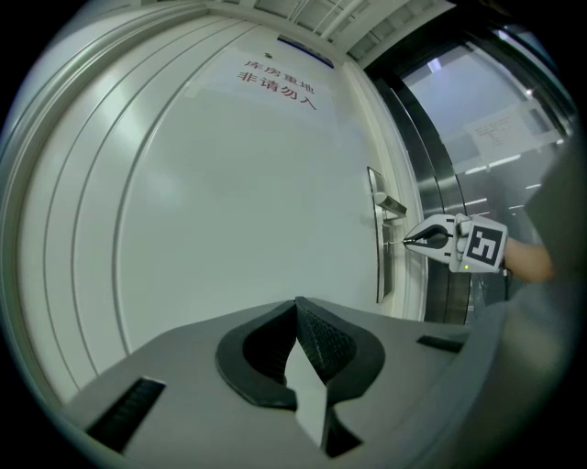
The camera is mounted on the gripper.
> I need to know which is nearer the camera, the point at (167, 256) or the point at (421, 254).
the point at (167, 256)
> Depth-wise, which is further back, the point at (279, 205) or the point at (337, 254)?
the point at (337, 254)
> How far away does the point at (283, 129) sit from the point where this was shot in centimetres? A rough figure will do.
~20 centimeters
